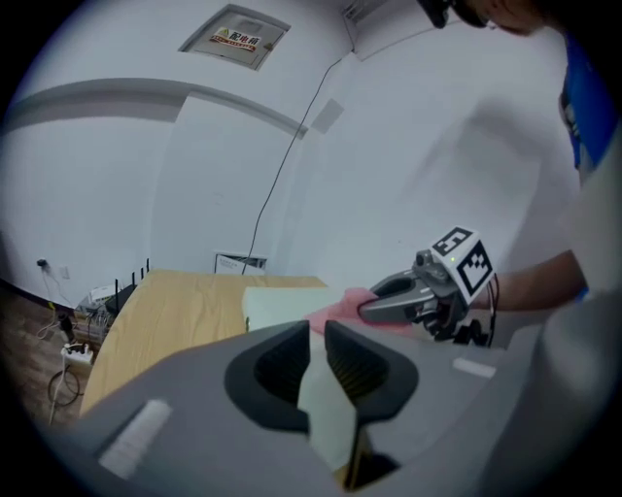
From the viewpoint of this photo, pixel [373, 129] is 47cm away.
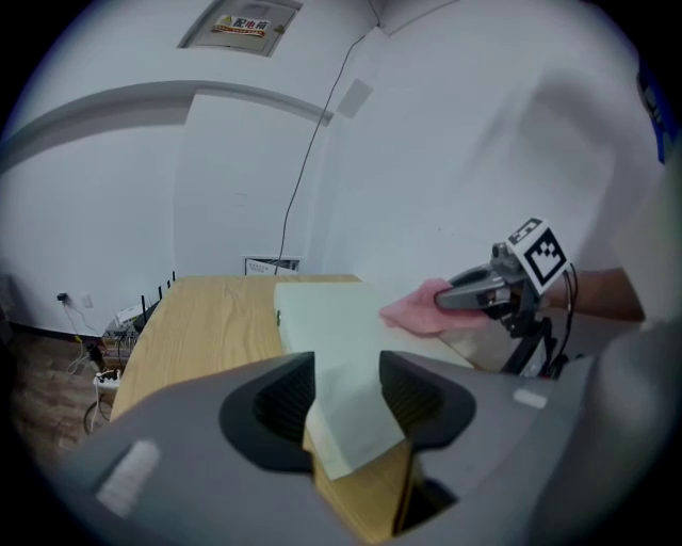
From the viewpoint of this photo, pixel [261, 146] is 56cm away.
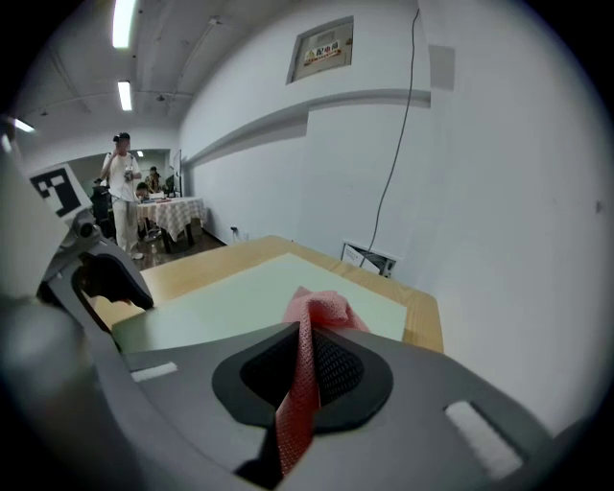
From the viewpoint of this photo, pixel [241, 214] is 154cm away.
